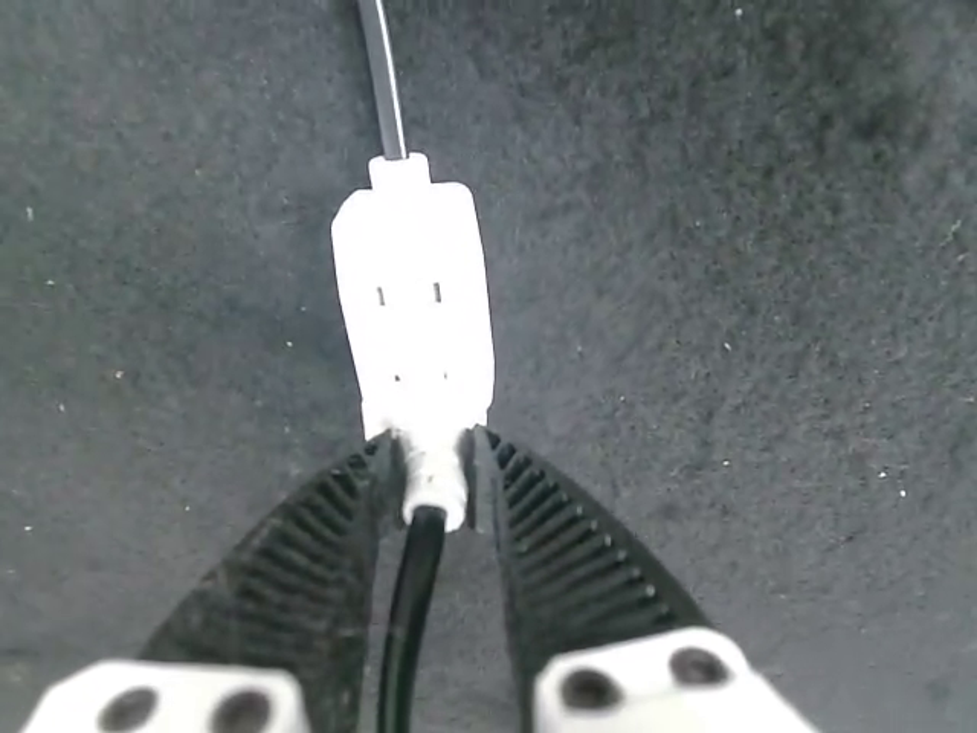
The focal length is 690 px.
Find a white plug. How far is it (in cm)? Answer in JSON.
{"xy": [408, 255], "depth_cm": 14.2}
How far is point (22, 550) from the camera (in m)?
0.195
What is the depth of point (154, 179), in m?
0.145
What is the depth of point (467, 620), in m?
0.216
